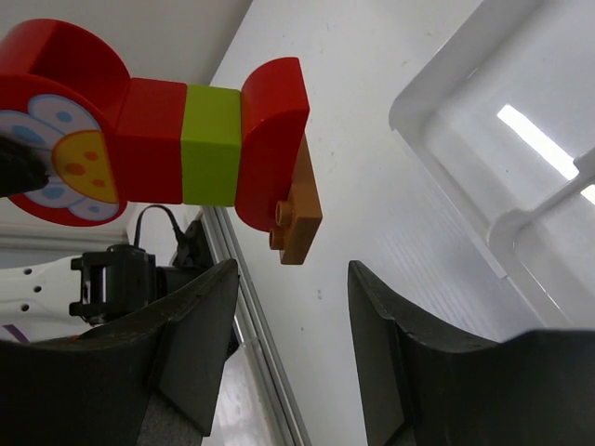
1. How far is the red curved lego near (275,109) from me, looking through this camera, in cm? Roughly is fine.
approx. 11 cm
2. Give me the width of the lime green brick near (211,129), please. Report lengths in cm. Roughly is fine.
approx. 2 cm
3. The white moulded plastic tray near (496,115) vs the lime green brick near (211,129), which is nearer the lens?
the lime green brick
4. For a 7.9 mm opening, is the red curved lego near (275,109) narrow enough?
no
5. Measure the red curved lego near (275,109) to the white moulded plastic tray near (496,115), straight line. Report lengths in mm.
approx. 183 mm
